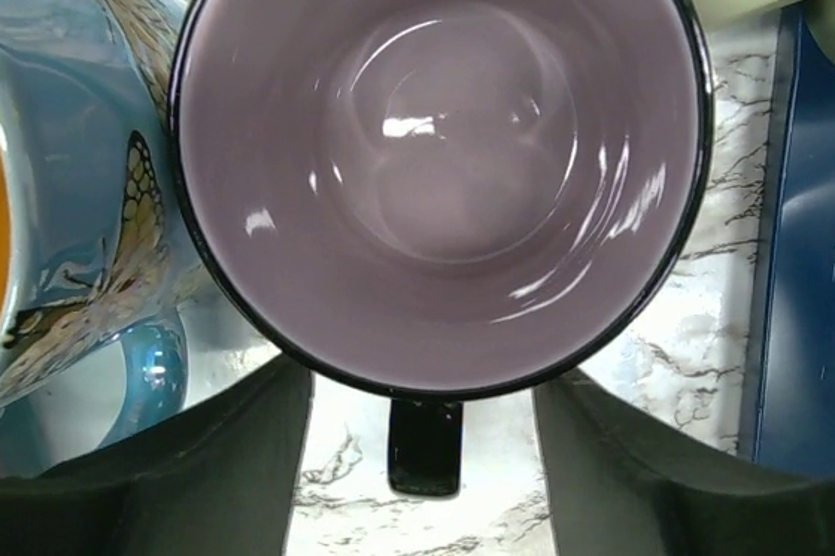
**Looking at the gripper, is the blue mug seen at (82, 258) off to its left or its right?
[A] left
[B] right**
[A]

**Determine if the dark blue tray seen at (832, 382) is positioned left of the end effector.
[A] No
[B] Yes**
[A]

